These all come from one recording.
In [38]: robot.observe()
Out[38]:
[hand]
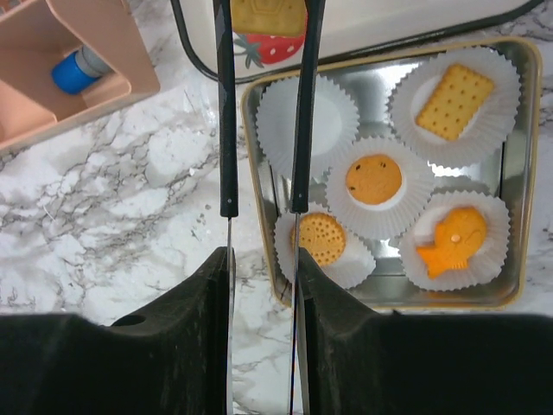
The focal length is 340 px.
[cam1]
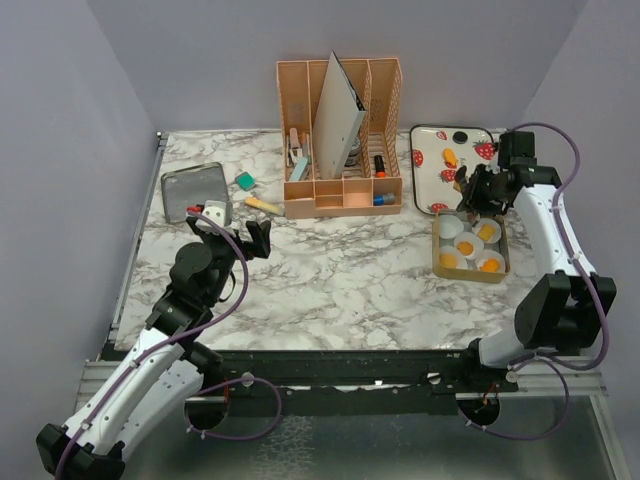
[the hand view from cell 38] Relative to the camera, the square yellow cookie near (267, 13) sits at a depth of 135 mm.
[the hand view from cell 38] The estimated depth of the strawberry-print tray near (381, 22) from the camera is 242 mm.
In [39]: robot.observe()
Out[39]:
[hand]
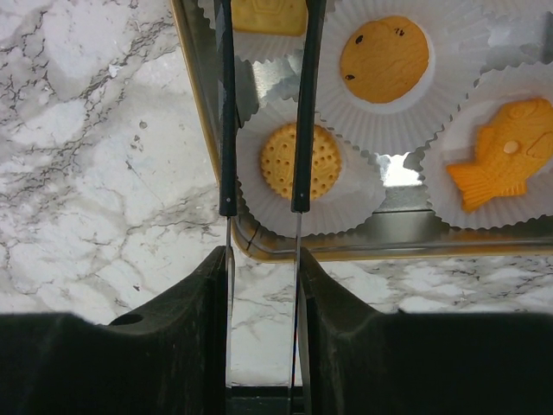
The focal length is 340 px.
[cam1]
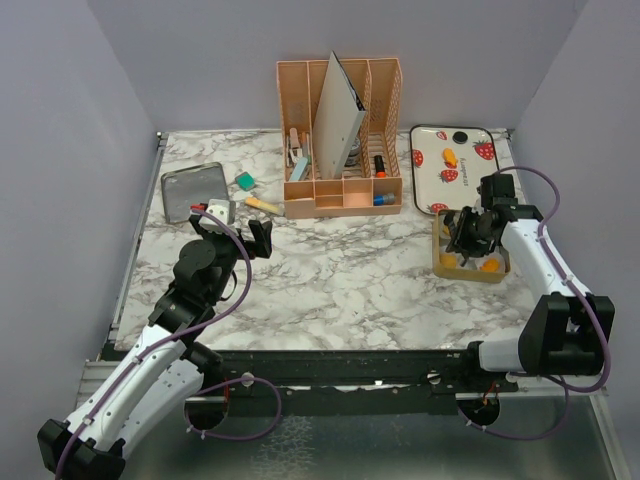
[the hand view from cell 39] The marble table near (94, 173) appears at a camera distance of 258 mm.
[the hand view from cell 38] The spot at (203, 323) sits 78 mm from the camera.
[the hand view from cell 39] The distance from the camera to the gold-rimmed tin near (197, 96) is 154 mm.
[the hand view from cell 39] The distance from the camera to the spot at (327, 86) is 182 mm.
